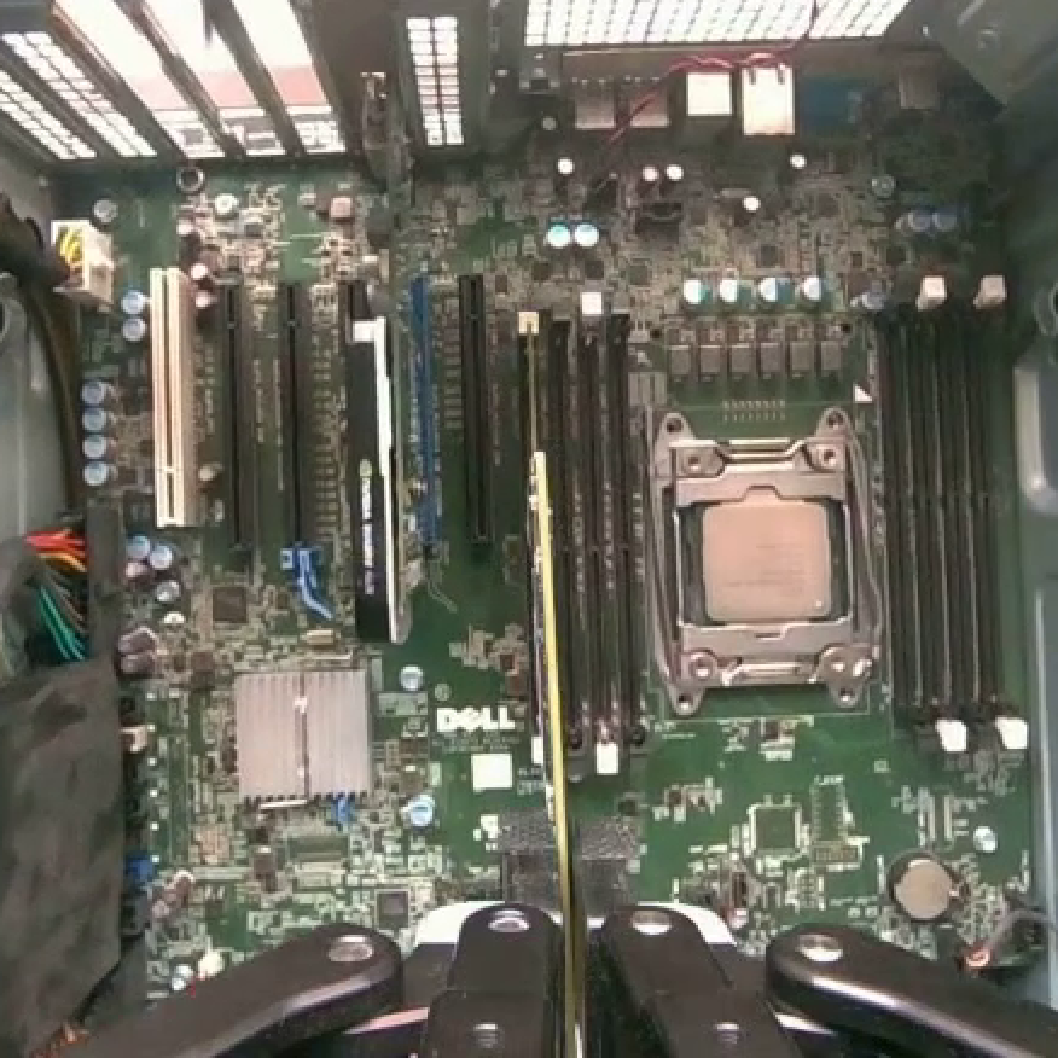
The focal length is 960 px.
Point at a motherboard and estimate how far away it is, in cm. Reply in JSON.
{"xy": [711, 363], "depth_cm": 32.6}
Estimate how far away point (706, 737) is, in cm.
32.9
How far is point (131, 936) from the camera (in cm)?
31.8
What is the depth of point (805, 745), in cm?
32.9
